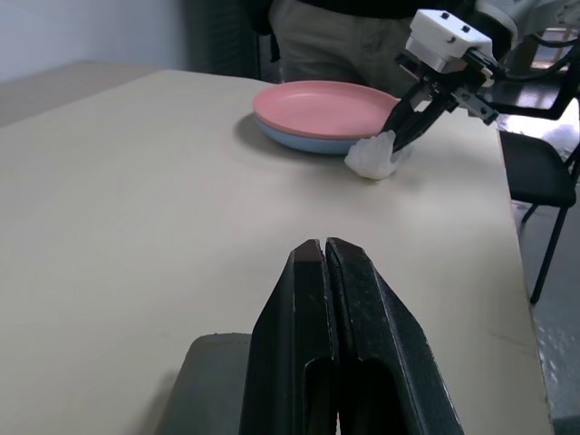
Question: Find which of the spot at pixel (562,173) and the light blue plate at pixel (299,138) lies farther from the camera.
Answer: the spot at pixel (562,173)

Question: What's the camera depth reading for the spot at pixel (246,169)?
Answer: approx. 37.1 cm

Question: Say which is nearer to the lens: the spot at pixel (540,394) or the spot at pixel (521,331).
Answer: the spot at pixel (540,394)

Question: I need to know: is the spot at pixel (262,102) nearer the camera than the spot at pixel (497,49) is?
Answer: no

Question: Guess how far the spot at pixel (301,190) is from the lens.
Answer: approx. 33.9 cm

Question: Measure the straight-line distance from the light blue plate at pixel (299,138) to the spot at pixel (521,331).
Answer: approx. 25.3 cm

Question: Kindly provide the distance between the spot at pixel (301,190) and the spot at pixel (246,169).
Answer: approx. 6.9 cm

